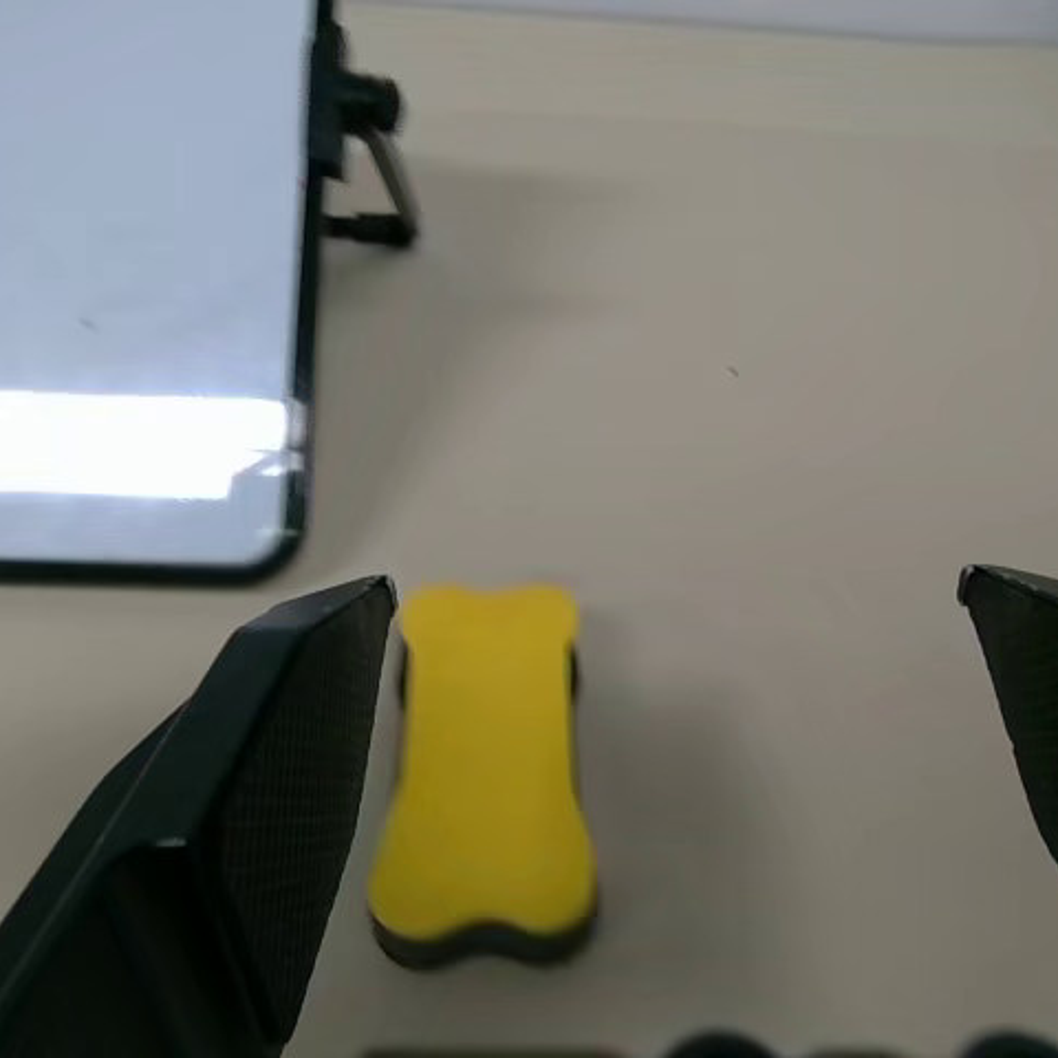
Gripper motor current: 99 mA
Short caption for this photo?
Gripper over an eraser near a whiteboard
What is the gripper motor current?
The gripper motor current is 99 mA.
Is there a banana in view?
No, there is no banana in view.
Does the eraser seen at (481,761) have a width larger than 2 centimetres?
Yes.
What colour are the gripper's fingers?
Black
